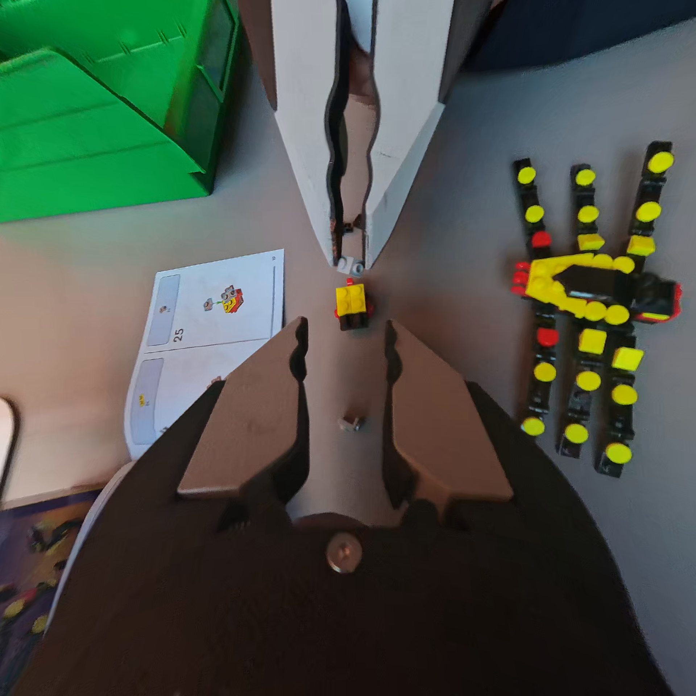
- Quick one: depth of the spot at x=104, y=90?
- Approx. 142 mm
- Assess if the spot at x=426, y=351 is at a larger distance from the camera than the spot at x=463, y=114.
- No
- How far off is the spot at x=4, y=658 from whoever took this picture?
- Approx. 123 mm
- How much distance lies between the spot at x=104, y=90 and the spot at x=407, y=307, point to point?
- Approx. 186 mm
